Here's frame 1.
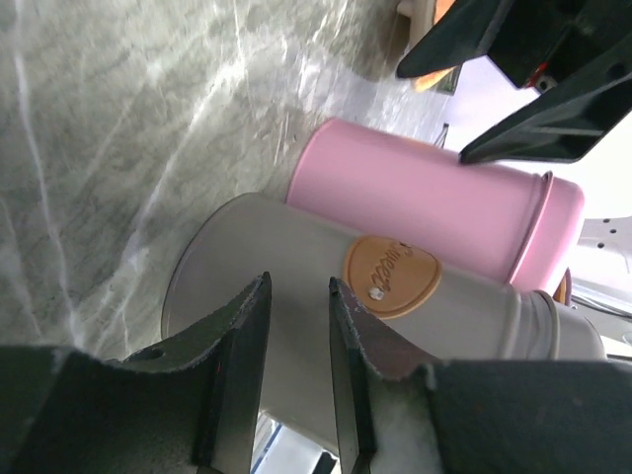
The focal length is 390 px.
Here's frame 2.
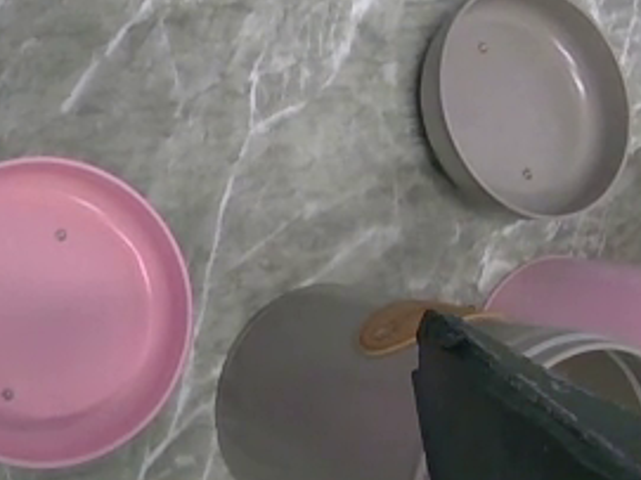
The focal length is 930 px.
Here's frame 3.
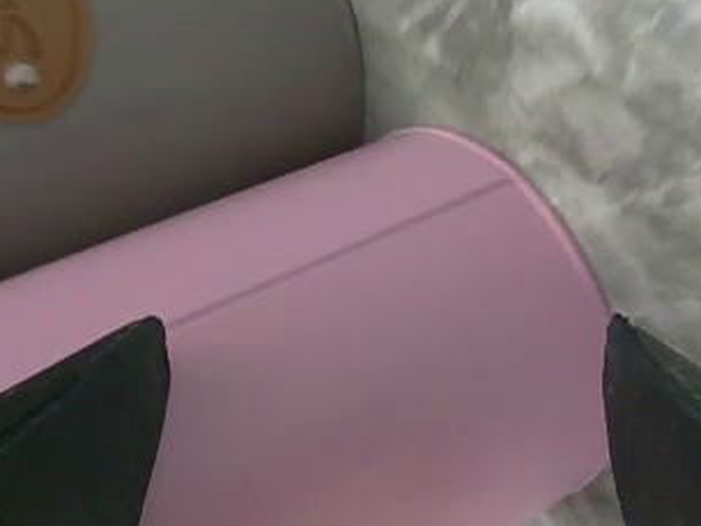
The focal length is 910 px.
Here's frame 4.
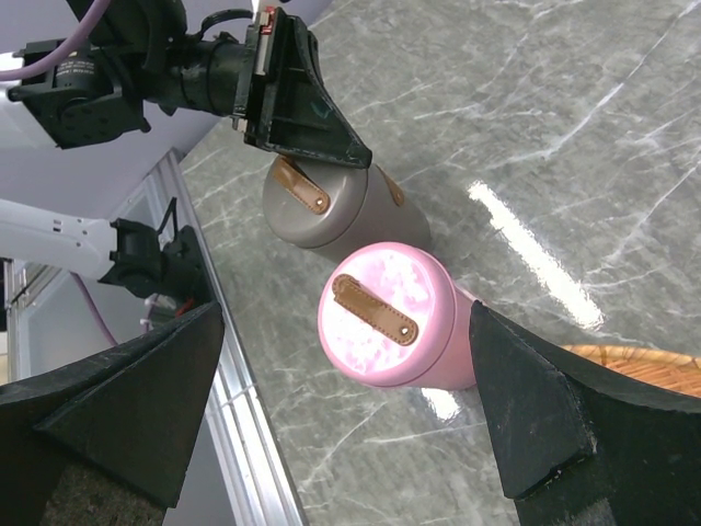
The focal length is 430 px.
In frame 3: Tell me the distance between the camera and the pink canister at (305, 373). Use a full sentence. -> The estimated depth of the pink canister at (305, 373) from the camera is 16.8 cm.
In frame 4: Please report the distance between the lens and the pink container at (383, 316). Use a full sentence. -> The pink container at (383, 316) is at a depth of 30.2 cm.
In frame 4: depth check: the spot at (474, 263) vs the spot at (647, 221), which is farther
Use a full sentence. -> Ranking the spot at (474, 263) and the spot at (647, 221) by depth, the farther comes out as the spot at (474, 263).
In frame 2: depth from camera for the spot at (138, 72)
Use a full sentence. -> From the look of it, the spot at (138, 72) is 36.9 cm from the camera.
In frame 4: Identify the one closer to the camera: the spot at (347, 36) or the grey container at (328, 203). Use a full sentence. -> Between the spot at (347, 36) and the grey container at (328, 203), the lens is nearest to the grey container at (328, 203).
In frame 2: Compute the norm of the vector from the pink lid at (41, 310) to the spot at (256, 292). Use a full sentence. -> The distance of the pink lid at (41, 310) from the spot at (256, 292) is about 9.9 cm.
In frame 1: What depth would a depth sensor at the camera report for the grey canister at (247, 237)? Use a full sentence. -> The z-distance from the camera to the grey canister at (247, 237) is 17.7 cm.
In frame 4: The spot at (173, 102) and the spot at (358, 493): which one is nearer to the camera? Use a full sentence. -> The nearer to the camera, of the spot at (173, 102) and the spot at (358, 493), is the spot at (173, 102).
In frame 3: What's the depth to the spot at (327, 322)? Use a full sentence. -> The camera sees the spot at (327, 322) at a depth of 17.4 cm.
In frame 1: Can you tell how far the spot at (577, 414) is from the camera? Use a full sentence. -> In camera coordinates, the spot at (577, 414) has a depth of 3.0 cm.
